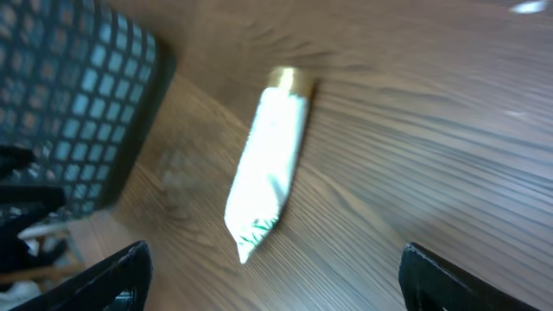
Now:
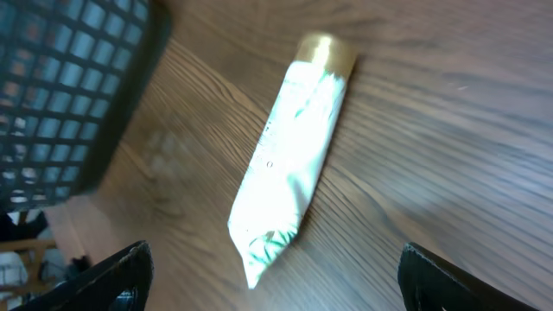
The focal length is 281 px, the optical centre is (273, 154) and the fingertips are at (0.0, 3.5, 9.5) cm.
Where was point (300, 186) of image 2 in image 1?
[278, 183]
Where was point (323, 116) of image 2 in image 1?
[291, 127]
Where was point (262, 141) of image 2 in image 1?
[246, 149]
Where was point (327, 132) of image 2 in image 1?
[296, 140]
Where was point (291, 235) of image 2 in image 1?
[273, 221]
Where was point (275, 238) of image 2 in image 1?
[260, 224]
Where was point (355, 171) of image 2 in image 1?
[320, 168]
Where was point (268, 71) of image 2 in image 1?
[251, 95]
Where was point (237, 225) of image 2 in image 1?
[230, 217]
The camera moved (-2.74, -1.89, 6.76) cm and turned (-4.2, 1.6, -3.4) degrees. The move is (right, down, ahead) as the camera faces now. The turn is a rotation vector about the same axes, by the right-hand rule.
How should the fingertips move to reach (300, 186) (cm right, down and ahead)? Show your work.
Match in image 1: (278, 183)
Lens distortion: small
Without the rotation = (278, 183) rotated by (4.2, -1.6, 3.4) degrees = (269, 162)
Parallax in x = 269 − 300 = -31 px
Pixels from centre = 269 − 273 = -4 px
Depth = (focal length × move right − pixels from centre × move ahead) / parallax = (281 × (-2.74) − (-4) × 6.76) / (-31) = (-769.94 − (-27.04)) / (-31) = -742.9 / (-31) = 24.0 cm
Right of the camera = (x − centre x) × depth / focal length = (300 − 273) × 24.0 / 281 = 2.3 cm
Down from the camera = (y − centre y) × depth / focal length = (186 − 154) × 24.0 / 281 = 2.7 cm
Offset = (right, down, depth) − fingertips = (2.3, 2.7, 24.0) − (0.0, 3.5, 9.5) = (2.3, -0.8, 14.5) cm
Between the fingers? no
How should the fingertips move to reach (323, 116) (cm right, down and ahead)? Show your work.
Match in image 1: (291, 127)
Lens distortion: small
Without the rotation = (291, 127) rotated by (4.2, -1.6, 3.4) degrees = (285, 107)
Parallax in x = 285 − 323 = -38 px
Pixels from centre = 285 − 273 = 12 px
Depth = (focal length × move right − pixels from centre × move ahead) / parallax = (281 × (-2.74) − 12 × 6.76) / (-38) = (-769.94 − 81.12) / (-38) = -851.06 / (-38) = 22.4 cm
Right of the camera = (x − centre x) × depth / focal length = (323 − 273) × 22.4 / 281 = 4.0 cm
Down from the camera = (y − centre y) × depth / focal length = (116 − 154) × 22.4 / 281 = -3.0 cm
Offset = (right, down, depth) − fingertips = (4.0, -3.0, 22.4) − (0.0, 3.5, 9.5) = (4.0, -6.5, 12.9) cm
Between the fingers? no
